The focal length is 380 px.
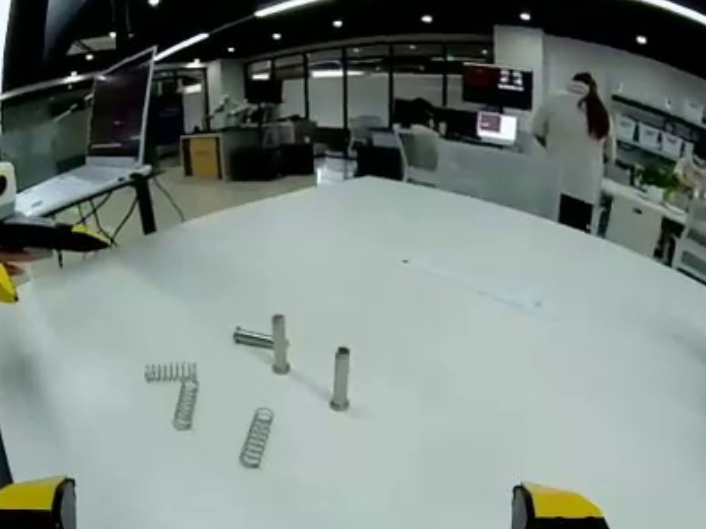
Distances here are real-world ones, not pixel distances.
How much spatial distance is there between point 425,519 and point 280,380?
181mm

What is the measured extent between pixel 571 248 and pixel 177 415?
83.4 centimetres

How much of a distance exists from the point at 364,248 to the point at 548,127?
214.2 cm

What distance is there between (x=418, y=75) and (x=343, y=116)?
4.644ft

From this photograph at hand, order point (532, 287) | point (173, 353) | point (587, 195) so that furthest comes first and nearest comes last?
1. point (587, 195)
2. point (532, 287)
3. point (173, 353)

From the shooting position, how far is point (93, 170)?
692mm

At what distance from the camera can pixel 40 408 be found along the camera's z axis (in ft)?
0.819

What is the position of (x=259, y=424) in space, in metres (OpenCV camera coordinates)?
(-0.073, 0.128, 0.276)

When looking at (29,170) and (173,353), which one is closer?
(173,353)

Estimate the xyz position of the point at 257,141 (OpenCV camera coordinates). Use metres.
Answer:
(-1.244, -1.731, 4.920)

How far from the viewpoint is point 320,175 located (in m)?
5.175

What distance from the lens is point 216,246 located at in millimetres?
641

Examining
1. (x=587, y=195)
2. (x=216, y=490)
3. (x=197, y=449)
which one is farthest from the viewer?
(x=587, y=195)

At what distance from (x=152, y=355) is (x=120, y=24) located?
0.792 m

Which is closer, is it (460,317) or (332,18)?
(460,317)

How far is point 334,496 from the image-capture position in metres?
0.221

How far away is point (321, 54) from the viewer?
5572 mm

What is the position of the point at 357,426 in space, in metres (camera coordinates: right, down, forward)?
(0.006, 0.129, 0.283)

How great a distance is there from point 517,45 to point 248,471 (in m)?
6.231

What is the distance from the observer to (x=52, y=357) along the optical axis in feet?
1.063

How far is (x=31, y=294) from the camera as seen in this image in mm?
462

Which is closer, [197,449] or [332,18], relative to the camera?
[197,449]

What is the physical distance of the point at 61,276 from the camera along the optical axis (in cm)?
52.1
